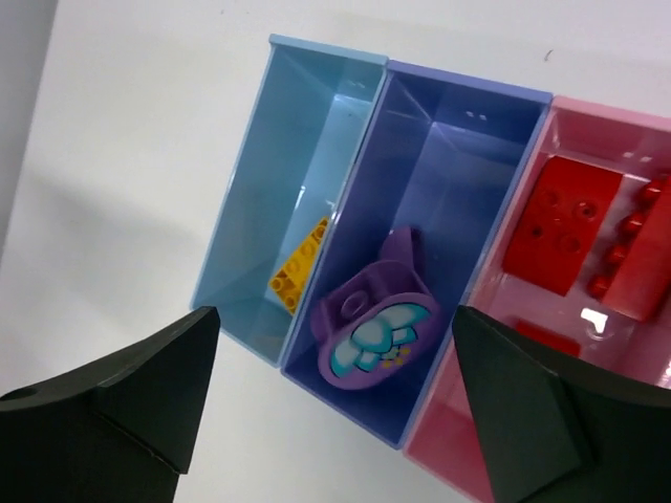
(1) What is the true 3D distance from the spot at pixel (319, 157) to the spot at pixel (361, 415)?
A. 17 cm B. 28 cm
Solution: A
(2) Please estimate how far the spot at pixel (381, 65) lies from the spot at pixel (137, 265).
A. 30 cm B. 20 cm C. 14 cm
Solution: A
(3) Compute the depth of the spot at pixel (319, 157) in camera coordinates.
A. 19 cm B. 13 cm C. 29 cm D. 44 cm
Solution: C
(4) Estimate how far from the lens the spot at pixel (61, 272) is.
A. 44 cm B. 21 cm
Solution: A
